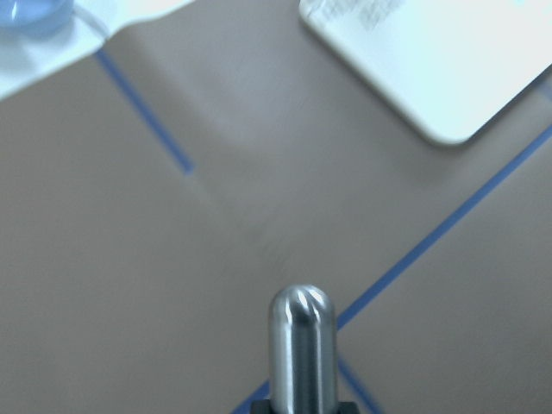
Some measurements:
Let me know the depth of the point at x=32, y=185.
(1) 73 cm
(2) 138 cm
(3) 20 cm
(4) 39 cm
(4)
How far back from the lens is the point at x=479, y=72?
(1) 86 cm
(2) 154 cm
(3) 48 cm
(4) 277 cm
(3)
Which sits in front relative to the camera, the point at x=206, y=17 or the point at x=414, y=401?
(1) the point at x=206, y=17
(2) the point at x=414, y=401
(2)
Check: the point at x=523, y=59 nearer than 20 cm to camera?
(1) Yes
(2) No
(2)
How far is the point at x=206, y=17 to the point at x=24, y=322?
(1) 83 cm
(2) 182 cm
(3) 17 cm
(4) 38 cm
(4)
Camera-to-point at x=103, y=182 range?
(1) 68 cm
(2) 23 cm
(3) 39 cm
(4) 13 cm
(3)
